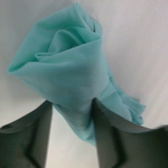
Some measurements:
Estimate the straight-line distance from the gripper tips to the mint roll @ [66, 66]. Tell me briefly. Distance from the claw tips to the mint roll @ [66, 66] is estimated at 0.054 metres.
